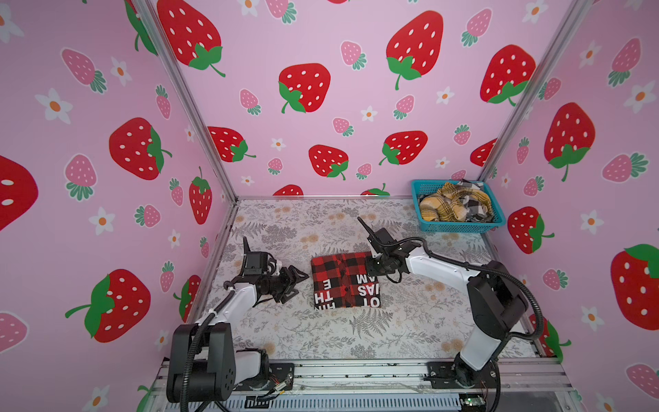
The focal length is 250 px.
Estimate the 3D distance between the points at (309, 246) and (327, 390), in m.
0.516
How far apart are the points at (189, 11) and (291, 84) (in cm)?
32.7
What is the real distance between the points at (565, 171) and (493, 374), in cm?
64.7
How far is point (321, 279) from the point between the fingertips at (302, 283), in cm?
7.8
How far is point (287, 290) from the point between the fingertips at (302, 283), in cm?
9.7
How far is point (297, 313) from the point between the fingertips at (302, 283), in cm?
10.7
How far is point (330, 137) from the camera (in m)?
1.018
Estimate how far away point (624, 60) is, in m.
0.594
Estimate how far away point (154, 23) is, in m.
0.707
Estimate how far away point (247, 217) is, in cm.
115.6
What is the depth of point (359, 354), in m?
0.794
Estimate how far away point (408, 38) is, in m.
0.767
